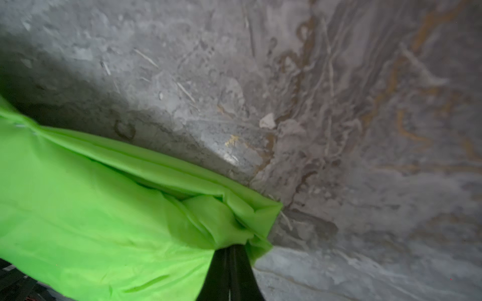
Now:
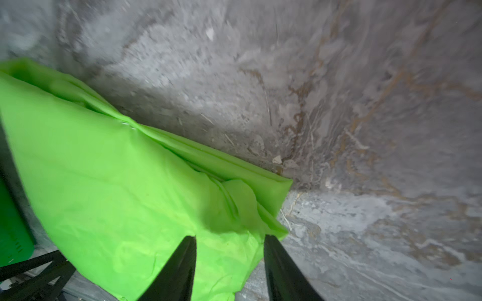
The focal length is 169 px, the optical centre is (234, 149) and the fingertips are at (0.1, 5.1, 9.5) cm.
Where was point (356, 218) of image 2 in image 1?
[400, 213]
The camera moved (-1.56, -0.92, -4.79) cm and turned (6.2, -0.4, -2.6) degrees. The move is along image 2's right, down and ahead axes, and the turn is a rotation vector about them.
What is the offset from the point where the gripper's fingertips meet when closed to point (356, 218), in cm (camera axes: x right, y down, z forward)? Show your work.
Same point in image 1: (400, 213)
Lens distortion: small
Without the rotation = (400, 213) rotated by (-6.2, 0.4, 2.6) degrees = (407, 244)
Shift in x = 407 - 356 = 51 px
Pixels from centre = 407 - 234 = 173 px
Depth = (focal length * move right - pixels from centre * move ahead) / shift = (169 * (-1.56) - 173 * (-4.79)) / 51 = (-263.64 - (-828.67)) / 51 = 565.03 / 51 = 11.1 cm
Right of the camera ≈ 8.1 cm
Down from the camera ≈ 4.3 cm
Offset = (right, down, depth) - fingertips = (8.1, 4.3, 11.1) - (0.1, 5.1, 9.5) = (8.0, -0.8, 1.6) cm
If I closed now, would that point be between the fingertips? no
